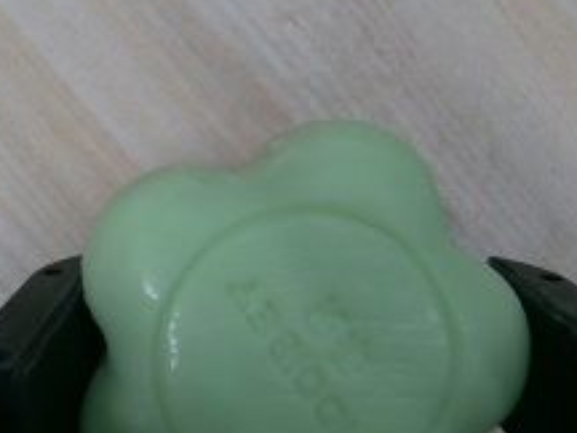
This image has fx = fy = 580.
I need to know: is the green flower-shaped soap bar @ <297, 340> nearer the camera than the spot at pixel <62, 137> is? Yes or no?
yes
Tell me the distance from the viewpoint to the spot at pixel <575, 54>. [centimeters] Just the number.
12.2
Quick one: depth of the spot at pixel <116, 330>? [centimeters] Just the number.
6.5
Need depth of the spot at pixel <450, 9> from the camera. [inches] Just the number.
4.7
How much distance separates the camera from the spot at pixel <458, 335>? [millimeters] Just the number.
69
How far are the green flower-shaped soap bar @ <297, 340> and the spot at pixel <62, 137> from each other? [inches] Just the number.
2.6
